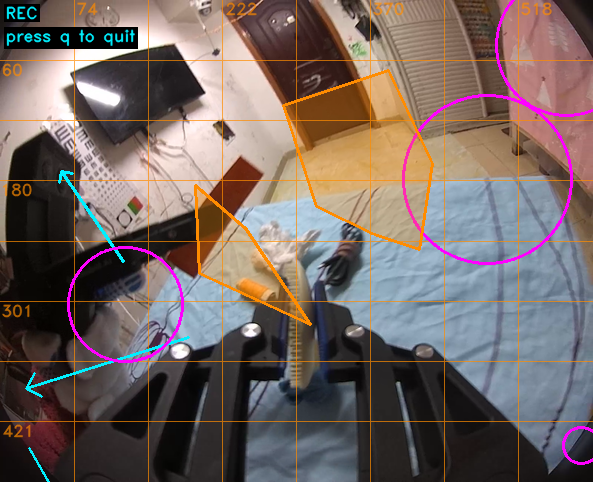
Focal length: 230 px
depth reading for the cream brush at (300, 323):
10cm
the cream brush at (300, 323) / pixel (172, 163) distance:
140cm
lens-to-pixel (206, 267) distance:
34cm
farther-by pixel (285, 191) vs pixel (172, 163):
95cm
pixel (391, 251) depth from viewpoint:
21cm
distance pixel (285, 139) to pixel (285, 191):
86cm
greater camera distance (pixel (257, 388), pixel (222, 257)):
Pixel (222, 257)
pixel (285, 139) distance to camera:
258cm
